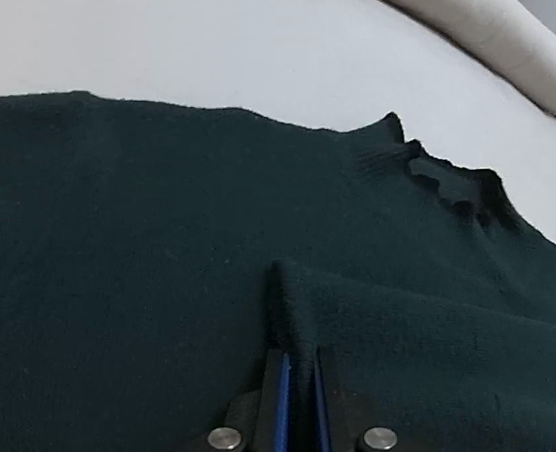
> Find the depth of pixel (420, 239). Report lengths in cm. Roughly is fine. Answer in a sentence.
Looking through the camera, pixel (420, 239) is about 19 cm away.
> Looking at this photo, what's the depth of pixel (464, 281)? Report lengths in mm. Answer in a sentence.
Seen from the camera, pixel (464, 281) lies at a depth of 189 mm.
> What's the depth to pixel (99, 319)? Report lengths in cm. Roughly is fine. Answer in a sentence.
Pixel (99, 319) appears at a camera distance of 11 cm.
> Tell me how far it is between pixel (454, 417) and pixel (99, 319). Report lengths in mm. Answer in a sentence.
The distance from pixel (454, 417) to pixel (99, 319) is 126 mm.
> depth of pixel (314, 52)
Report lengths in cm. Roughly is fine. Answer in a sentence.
Seen from the camera, pixel (314, 52) lies at a depth of 29 cm.
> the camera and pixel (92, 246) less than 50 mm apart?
no
